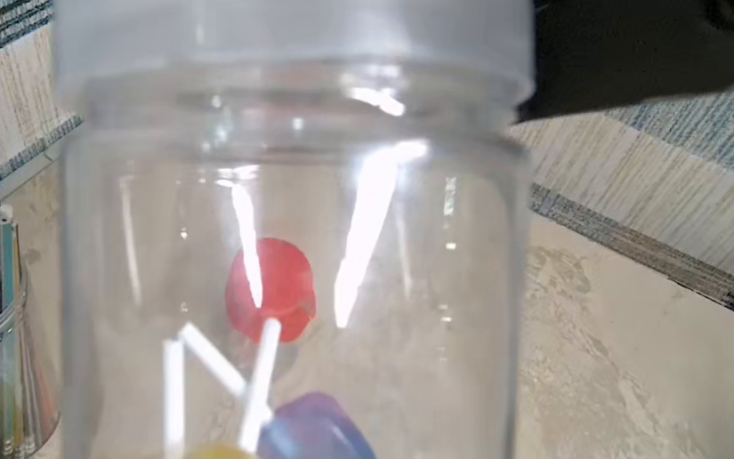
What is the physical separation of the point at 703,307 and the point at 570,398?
0.210 m

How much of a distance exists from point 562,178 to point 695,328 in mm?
203

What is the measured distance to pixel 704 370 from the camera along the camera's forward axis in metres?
0.603

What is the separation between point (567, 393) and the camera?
547mm

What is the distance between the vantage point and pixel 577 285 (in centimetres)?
63.9

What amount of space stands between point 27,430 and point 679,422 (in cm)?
53.1

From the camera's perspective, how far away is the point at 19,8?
0.529m

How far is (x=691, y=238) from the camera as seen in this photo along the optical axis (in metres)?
0.712

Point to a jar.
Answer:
(298, 285)

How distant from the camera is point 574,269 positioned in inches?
25.73

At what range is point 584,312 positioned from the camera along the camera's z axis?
0.616 meters

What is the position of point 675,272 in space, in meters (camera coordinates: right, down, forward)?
(0.339, 0.046, 0.718)

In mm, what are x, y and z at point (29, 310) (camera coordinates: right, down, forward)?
(-201, 45, 331)

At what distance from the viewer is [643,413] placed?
55.3 cm
